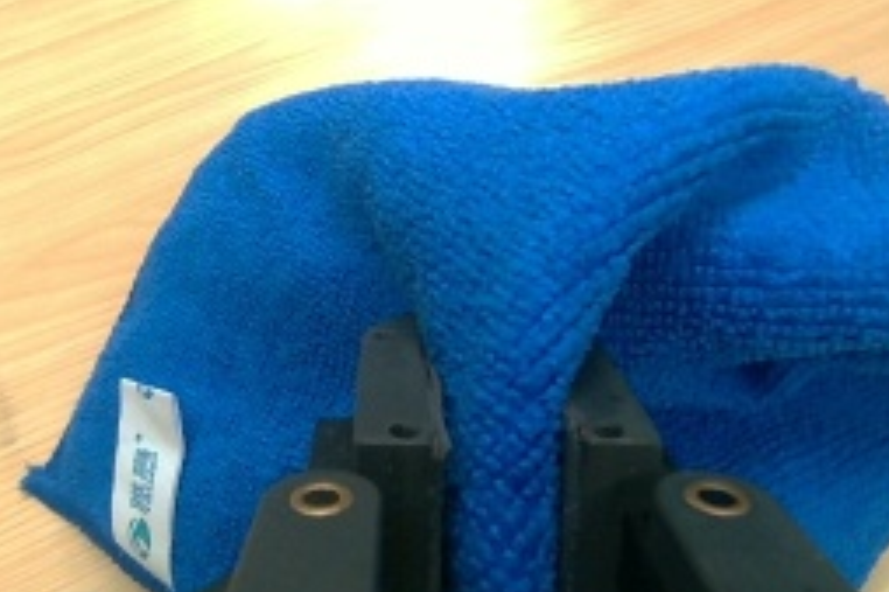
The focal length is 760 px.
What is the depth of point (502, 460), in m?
0.08
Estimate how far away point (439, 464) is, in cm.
7.8
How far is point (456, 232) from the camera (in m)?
0.09
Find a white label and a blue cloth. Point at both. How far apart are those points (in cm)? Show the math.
White label: at (152, 446), depth ≈ 13.4 cm
Blue cloth: at (719, 222), depth ≈ 9.8 cm
Gap across the image ≈ 9.1 cm
Depth gap = 13.4 - 9.8 = 3.6 cm
Distance = √(gap across the image² + depth gap²) = √(9.1² + 3.6²) = 9.8 cm
